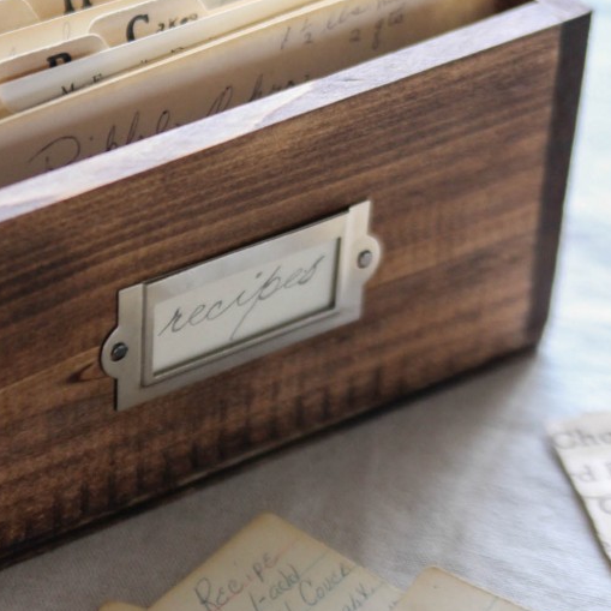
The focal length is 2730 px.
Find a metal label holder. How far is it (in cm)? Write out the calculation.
Location: (239, 306)
Endpoints: (103, 367), (378, 244)
Span in the image = √((378 - 103)² + (367 - 244)²) = 301 px
Actual span ≈ 6.2 cm
Depth = focal length · actual span / span in the image = 2730 · 6.2 / 301 = 56.2 cm
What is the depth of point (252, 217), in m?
0.552
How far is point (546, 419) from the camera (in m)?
0.611
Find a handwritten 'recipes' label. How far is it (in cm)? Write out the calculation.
Location: (244, 306)
Endpoints: (153, 345), (334, 267)
Span in the image = √((334 - 153)² + (345 - 267)²) = 197 px
Actual span ≈ 4.1 cm
Depth = focal length · actual span / span in the image = 2730 · 4.1 / 197 = 56.8 cm
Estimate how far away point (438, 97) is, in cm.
56.5
